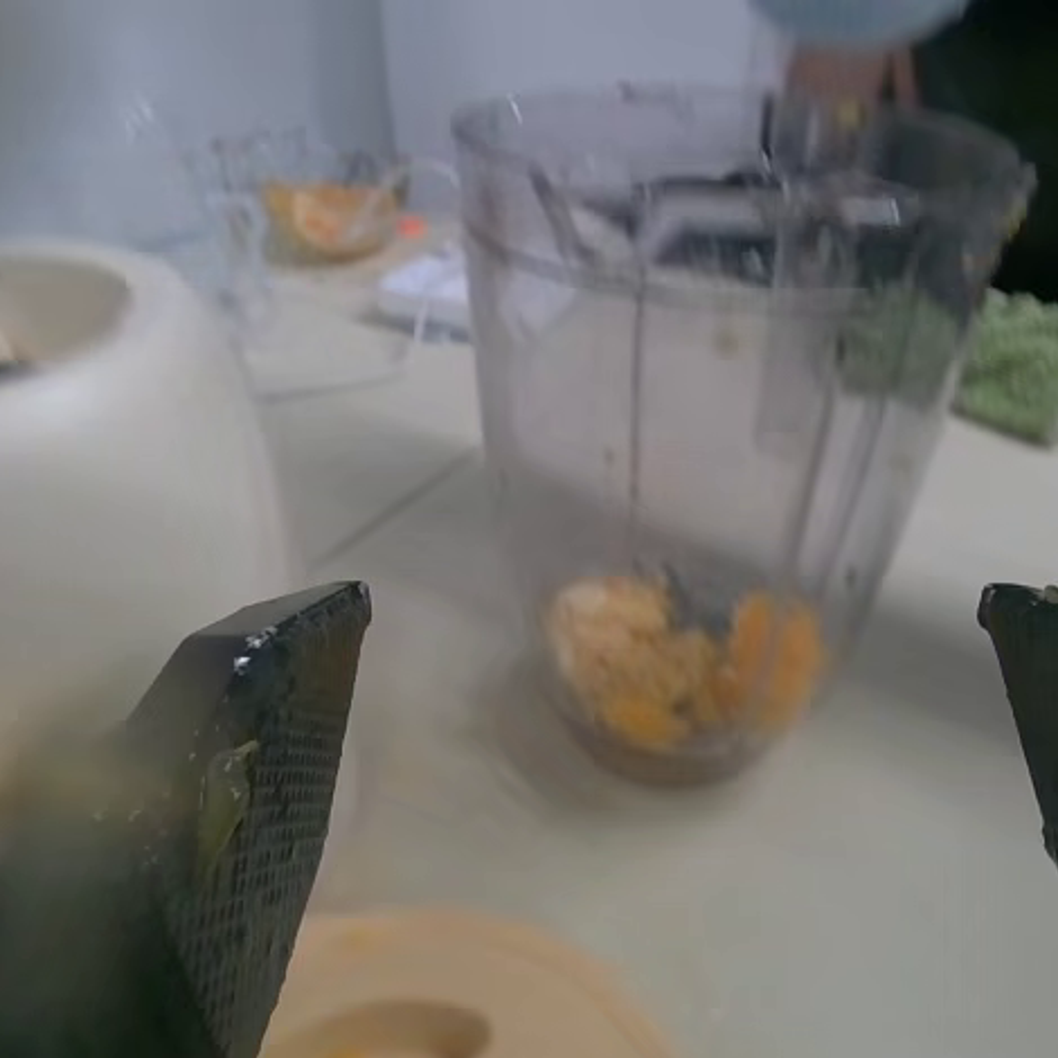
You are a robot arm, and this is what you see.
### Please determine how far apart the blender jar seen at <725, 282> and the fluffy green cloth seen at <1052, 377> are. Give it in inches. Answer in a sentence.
As the crow flies, the blender jar seen at <725, 282> to the fluffy green cloth seen at <1052, 377> is 16.1 inches.

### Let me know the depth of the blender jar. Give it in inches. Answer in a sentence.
The blender jar appears at a camera distance of 6.3 inches.

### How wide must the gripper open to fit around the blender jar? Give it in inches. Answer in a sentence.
The real-world width of the blender jar is close to 4.3 inches.

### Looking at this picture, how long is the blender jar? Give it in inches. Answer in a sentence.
Lengthwise, the blender jar comes in at around 7.4 inches.

